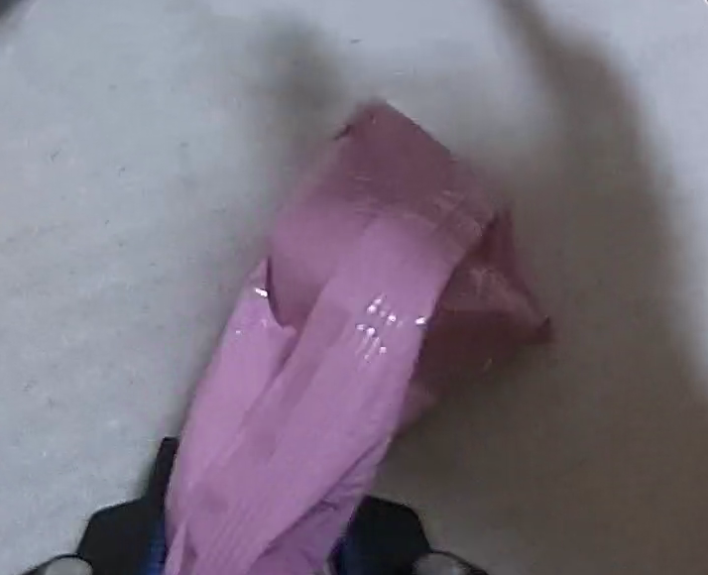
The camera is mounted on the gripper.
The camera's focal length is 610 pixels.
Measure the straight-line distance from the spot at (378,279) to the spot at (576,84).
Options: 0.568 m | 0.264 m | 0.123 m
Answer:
0.123 m
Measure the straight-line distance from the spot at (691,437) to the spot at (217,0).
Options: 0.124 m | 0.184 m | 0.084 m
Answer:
0.184 m
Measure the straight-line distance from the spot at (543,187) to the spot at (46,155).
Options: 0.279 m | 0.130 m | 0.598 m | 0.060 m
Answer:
0.130 m
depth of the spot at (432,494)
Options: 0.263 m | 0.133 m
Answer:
0.133 m
